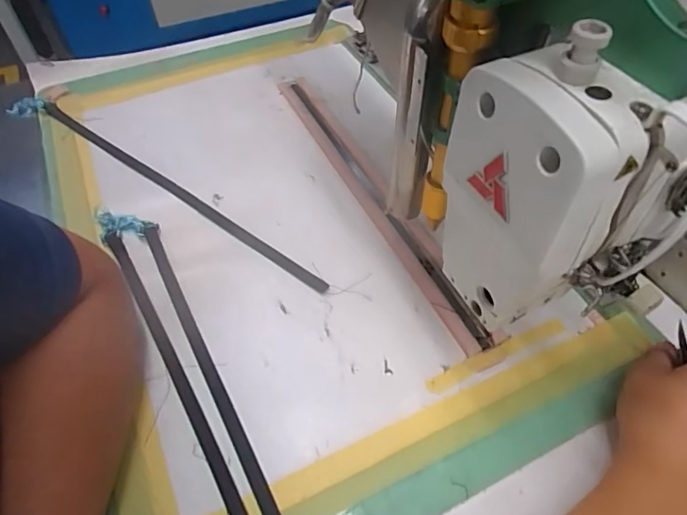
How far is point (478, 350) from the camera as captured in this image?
1.431 feet

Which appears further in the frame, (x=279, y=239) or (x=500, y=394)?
(x=279, y=239)

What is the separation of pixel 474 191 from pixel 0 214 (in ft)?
1.081

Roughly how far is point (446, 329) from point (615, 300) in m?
0.164

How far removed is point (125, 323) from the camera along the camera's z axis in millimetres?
397

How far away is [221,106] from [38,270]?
15.15 inches

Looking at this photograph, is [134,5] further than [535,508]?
Yes

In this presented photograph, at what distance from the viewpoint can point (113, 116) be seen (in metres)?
0.649

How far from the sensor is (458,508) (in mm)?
359

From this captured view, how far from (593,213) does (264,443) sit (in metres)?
0.292

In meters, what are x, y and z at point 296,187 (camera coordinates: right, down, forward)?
(-0.055, -0.082, 0.570)

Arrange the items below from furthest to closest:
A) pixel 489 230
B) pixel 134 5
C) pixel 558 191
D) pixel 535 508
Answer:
pixel 134 5
pixel 489 230
pixel 535 508
pixel 558 191

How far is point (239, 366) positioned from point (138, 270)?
0.154 meters

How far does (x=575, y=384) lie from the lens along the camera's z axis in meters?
0.412

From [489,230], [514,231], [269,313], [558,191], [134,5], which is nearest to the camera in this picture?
[558,191]

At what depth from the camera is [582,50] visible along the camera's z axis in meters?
0.229

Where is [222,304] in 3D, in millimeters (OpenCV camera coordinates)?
(-117, 45, 473)

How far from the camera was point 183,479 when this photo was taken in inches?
14.64

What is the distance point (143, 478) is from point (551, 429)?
0.321 metres

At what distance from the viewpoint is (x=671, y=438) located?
0.324 meters

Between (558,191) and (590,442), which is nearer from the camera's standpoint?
(558,191)

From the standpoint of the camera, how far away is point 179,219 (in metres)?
0.534

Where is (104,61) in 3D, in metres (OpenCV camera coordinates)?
(-0.352, -0.289, 0.719)
